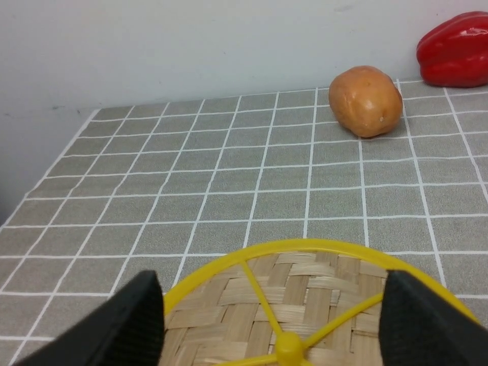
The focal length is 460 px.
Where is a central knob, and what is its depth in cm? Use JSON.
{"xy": [288, 347], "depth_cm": 22.6}
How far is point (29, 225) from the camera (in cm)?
45.0
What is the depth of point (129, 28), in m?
0.577
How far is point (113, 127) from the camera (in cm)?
59.6
